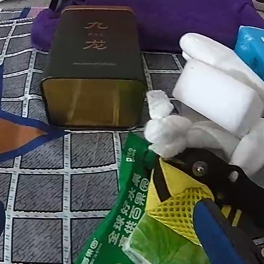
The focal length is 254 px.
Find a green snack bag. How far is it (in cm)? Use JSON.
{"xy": [119, 228], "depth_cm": 16.9}
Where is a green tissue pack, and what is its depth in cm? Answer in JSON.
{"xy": [165, 252], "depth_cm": 13.8}
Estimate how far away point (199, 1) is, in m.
0.393
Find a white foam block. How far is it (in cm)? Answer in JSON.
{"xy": [218, 96], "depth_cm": 13.6}
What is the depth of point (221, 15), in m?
0.370
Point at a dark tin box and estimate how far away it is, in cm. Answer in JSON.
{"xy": [94, 72], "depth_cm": 18.2}
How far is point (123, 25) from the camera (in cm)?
22.2
